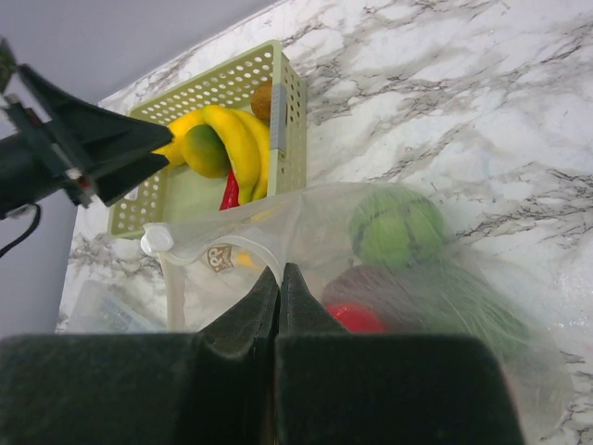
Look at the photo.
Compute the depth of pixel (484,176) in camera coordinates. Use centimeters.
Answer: Roughly 34.0 centimetres
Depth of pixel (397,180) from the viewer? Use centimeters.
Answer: Roughly 38.6 centimetres
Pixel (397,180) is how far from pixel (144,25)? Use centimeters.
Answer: Roughly 53.4 centimetres
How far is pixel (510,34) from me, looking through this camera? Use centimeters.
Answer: Roughly 35.8 centimetres
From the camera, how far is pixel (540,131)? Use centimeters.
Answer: Roughly 32.3 centimetres
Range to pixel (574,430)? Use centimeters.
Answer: Roughly 26.5 centimetres
